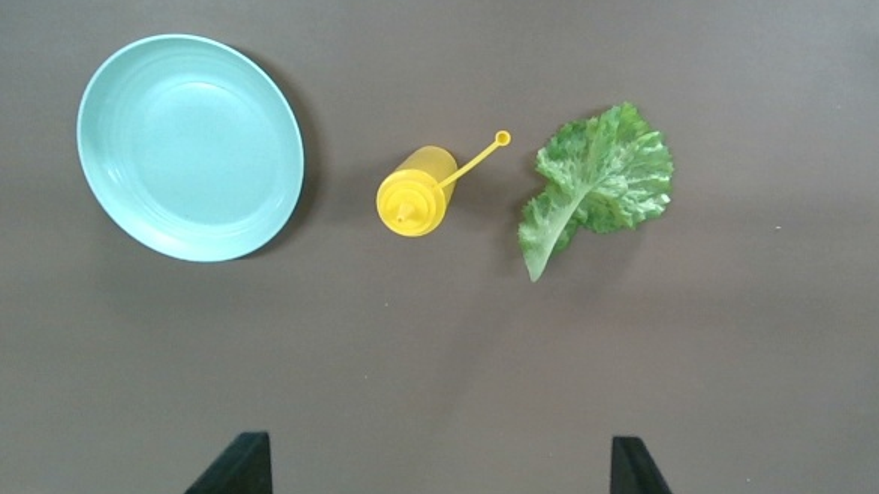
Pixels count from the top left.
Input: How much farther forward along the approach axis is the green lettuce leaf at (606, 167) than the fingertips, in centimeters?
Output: 36.3 cm
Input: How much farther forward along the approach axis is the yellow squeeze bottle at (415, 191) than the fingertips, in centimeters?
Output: 23.3 cm
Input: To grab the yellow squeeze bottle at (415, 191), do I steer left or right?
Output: left
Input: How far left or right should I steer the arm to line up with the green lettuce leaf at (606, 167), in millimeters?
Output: right: 122 mm
